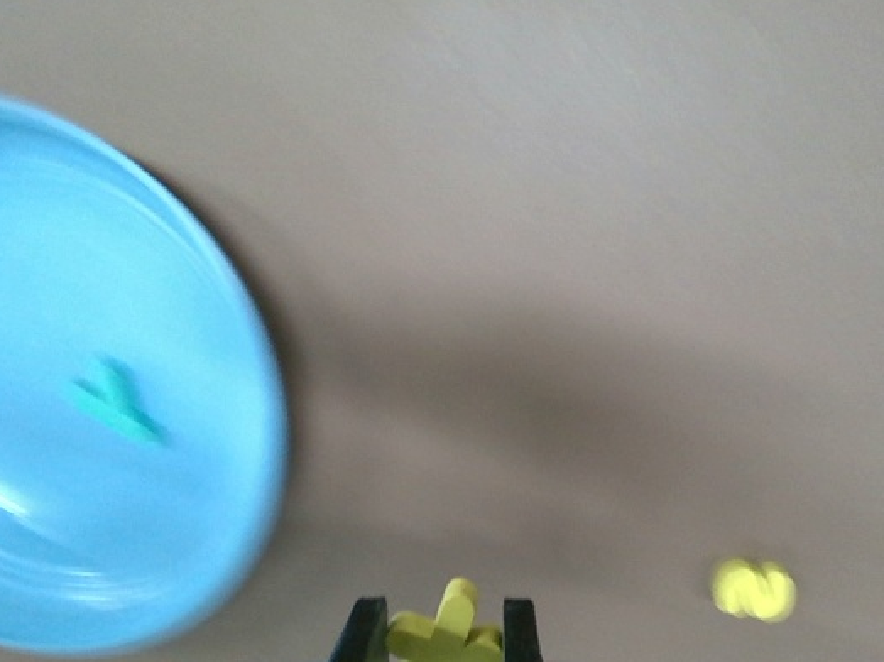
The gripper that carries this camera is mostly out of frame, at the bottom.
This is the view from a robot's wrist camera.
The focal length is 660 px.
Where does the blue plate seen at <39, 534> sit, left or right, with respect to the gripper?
The blue plate seen at <39, 534>? left.
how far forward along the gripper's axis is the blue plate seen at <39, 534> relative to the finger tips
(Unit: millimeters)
Looks like 94 millimetres.
